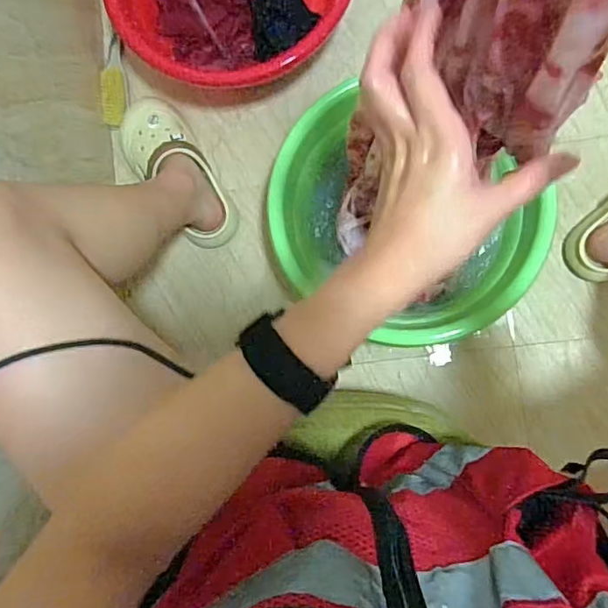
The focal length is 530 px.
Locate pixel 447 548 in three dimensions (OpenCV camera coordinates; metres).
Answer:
(0.092, 0.156, 0.340)

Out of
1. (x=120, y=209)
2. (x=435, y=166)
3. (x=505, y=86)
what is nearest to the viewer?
(x=435, y=166)

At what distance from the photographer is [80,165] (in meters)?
0.728

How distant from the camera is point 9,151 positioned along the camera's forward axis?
0.579 m

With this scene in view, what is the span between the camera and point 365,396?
2.526 ft

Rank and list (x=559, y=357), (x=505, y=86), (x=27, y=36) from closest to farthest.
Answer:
(x=505, y=86), (x=27, y=36), (x=559, y=357)

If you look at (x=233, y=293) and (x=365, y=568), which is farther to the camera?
(x=233, y=293)

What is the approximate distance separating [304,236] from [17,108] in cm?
38.2

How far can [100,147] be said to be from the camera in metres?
0.802

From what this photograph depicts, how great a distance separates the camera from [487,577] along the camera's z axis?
308 mm

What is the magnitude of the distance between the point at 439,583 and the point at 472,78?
305 mm

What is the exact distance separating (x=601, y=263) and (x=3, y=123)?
0.766 metres

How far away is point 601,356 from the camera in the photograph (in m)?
0.765

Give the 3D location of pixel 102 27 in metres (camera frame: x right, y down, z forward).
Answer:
(-0.329, -0.452, 0.851)

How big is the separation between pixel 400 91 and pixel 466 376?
573 mm

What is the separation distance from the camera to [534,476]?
394mm

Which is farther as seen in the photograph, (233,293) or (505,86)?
(233,293)

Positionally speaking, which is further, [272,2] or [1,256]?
[272,2]

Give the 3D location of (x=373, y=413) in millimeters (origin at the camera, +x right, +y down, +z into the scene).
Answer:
(77, 120, 581)

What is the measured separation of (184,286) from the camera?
2.708 ft

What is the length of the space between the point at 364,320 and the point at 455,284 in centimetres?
49.4

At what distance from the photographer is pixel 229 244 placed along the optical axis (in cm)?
82.4

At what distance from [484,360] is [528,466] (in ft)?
1.273
